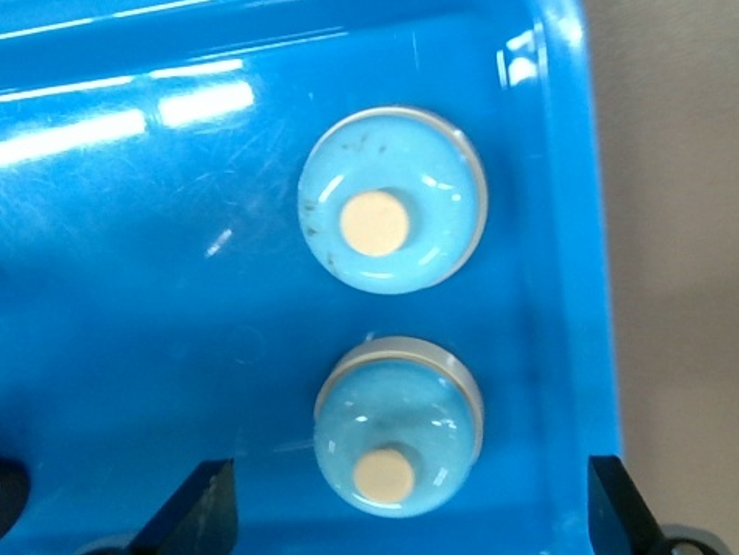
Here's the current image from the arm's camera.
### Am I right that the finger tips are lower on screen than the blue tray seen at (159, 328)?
yes

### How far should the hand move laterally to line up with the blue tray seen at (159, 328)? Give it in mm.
104 mm left

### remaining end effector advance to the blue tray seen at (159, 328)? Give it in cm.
~8 cm

